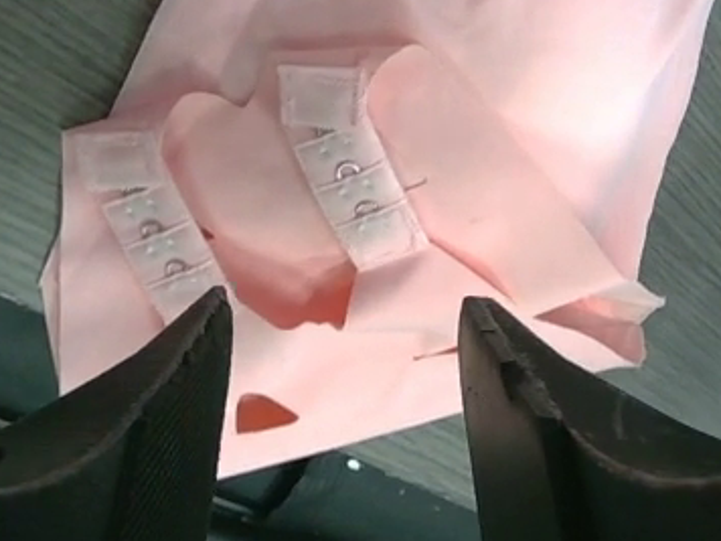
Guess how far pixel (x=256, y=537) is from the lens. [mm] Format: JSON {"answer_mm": 262}
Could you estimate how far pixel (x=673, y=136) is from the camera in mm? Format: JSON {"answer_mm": 243}
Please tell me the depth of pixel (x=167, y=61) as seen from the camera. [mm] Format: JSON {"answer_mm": 177}
